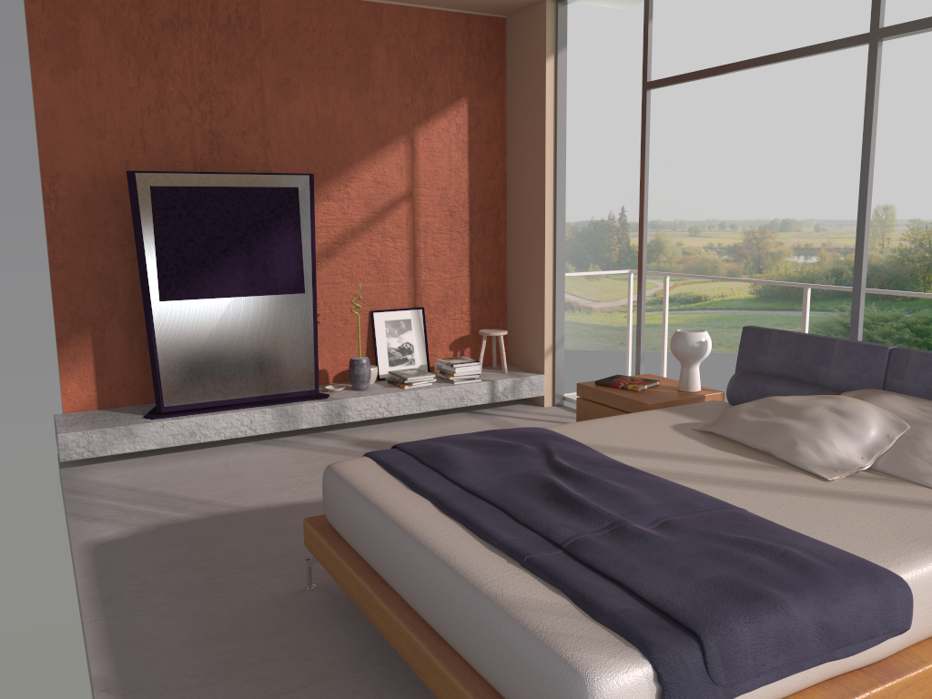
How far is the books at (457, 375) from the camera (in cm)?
639.0
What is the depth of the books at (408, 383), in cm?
625.4
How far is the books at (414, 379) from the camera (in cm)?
623.9
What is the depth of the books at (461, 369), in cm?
639.8
